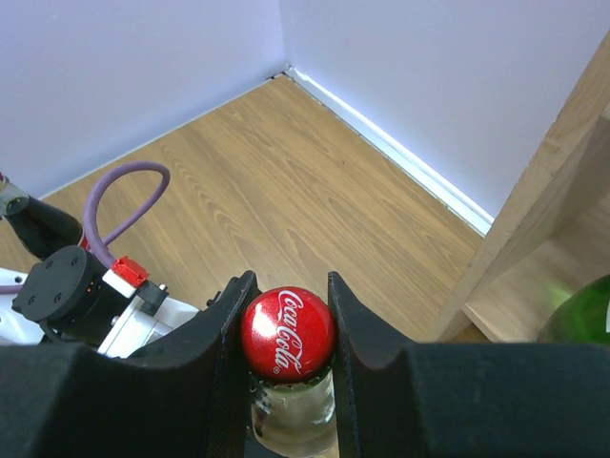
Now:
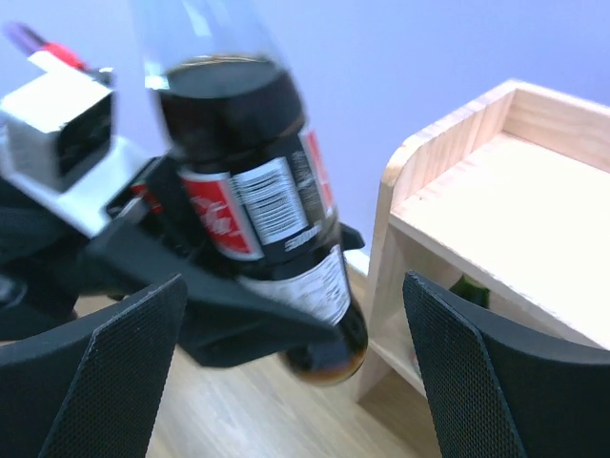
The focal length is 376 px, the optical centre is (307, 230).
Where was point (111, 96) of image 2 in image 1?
moved
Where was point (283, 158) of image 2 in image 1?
out of view
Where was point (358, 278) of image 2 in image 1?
[433, 205]
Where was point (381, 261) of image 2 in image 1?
[541, 195]
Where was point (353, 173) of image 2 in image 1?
[447, 60]
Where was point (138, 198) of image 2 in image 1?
out of view
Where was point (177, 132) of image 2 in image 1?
moved
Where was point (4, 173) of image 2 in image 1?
out of view
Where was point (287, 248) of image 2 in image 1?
out of view
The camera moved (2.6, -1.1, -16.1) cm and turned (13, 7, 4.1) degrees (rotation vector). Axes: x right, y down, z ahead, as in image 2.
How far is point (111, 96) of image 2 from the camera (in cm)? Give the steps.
Match in image 1: it moved, so can't triangulate
Depth by eye ≈ 16.9 cm
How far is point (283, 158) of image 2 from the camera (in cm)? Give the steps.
Match in image 1: out of view, so can't triangulate
Depth by eye ≈ 14.9 cm
